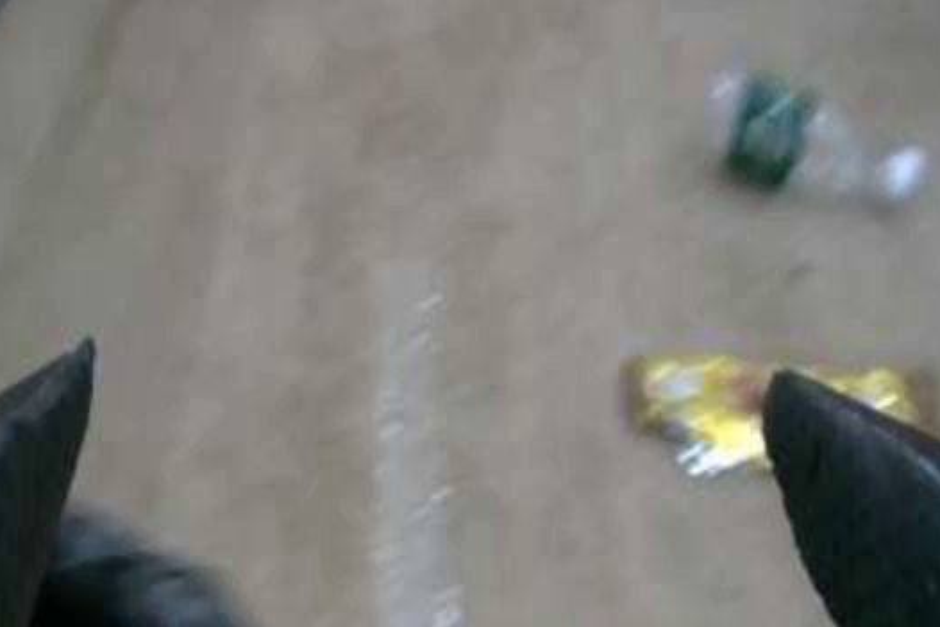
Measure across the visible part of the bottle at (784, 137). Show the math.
Actual span ≈ 19.1 cm
Edges: (709, 111), (920, 185)
Apparent span = √((920 - 709)² + (185 - 111)²) = 224 px
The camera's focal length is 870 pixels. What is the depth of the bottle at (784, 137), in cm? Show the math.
Distance = focal length × actual span / apparent span = 870 × 19.1 / 224 = 74.2 cm
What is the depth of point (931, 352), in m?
0.659
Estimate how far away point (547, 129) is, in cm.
84.1
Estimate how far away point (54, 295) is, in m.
0.738
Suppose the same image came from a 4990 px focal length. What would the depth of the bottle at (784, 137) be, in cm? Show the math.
Distance = focal length × actual span / apparent span = 4990 × 19.1 / 224 = 425.5 cm
